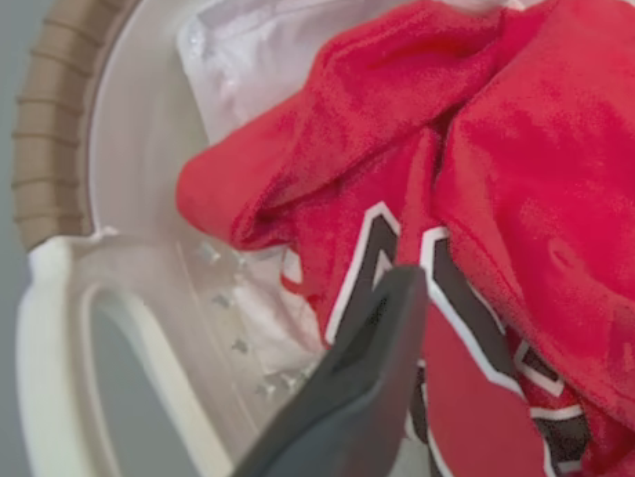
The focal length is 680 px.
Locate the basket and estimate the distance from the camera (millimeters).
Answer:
(73,79), 150 millimeters

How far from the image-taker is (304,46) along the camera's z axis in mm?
174

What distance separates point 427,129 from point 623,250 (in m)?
0.059

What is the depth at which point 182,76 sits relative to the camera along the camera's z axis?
16.6 centimetres

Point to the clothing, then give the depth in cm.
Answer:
[569, 231], 16.0 cm

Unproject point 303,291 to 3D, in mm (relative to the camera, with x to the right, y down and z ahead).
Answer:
(-3, 13, 172)

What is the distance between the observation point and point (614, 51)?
0.183 metres

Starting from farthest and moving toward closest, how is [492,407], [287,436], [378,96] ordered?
[378,96] > [492,407] > [287,436]

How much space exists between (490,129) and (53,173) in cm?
9.3

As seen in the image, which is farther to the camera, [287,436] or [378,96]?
[378,96]

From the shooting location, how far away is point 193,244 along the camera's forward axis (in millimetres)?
167

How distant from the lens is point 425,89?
16.7cm

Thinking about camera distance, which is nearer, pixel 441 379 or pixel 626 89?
pixel 441 379

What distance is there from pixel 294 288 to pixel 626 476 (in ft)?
0.299

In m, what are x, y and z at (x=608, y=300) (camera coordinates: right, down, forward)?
(0.067, 0.015, 0.150)

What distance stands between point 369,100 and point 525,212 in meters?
0.045

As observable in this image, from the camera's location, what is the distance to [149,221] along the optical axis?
0.159m

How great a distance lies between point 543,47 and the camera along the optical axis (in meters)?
0.184

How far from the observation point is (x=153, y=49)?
16.0cm
